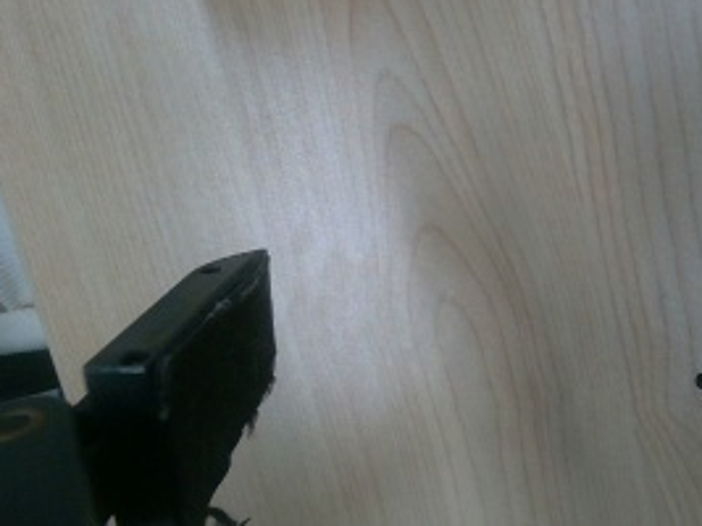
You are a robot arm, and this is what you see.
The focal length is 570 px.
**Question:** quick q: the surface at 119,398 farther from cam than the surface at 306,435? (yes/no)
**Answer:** no

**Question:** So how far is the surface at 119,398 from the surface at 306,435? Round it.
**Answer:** 4 inches

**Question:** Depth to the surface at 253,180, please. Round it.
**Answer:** 7 inches

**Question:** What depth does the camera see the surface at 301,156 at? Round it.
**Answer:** 6 inches

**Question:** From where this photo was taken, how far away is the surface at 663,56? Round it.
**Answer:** 6 inches

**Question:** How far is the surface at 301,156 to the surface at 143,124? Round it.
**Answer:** 2 inches

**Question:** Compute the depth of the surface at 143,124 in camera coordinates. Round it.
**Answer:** 7 inches

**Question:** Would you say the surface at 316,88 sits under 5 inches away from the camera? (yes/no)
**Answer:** no

